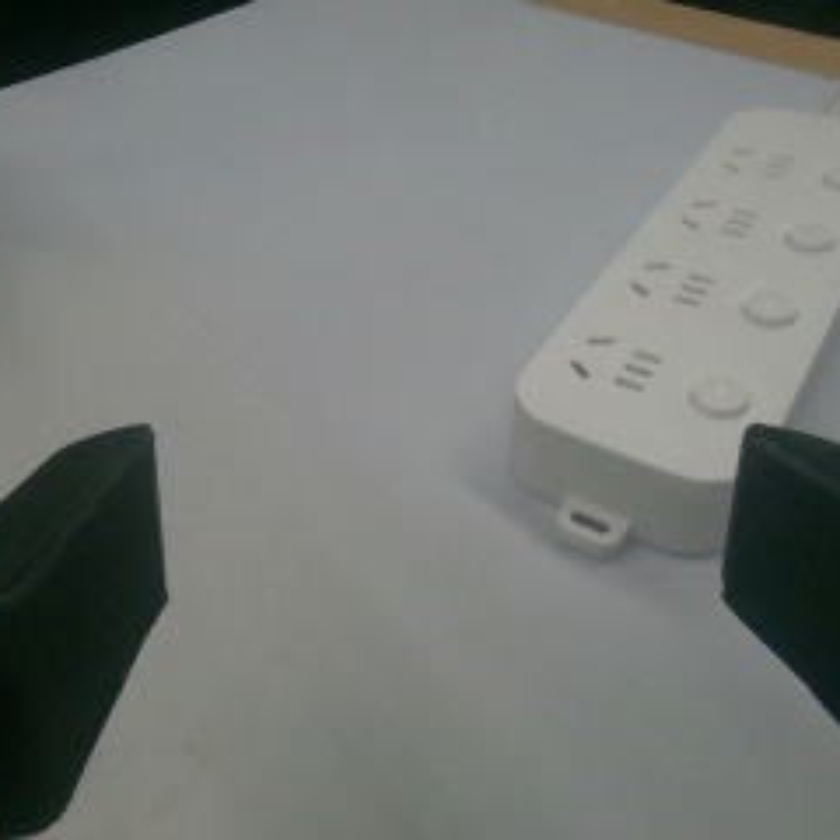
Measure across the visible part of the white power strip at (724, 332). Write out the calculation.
Physical span ≈ 6.7 cm
Edges: (607, 270), (808, 376)
Span in the image = √((808 - 607)² + (376 - 270)²) = 227 px
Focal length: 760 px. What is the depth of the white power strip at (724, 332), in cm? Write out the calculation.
Depth = focal length × physical span / span in the image = 760 × 6.7 / 227 = 22.4 cm
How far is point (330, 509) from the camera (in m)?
0.228
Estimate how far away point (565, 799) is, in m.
0.164
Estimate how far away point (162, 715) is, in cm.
18.7
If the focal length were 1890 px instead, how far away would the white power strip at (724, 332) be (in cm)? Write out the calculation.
Depth = focal length × physical span / span in the image = 1890 × 6.7 / 227 = 55.8 cm
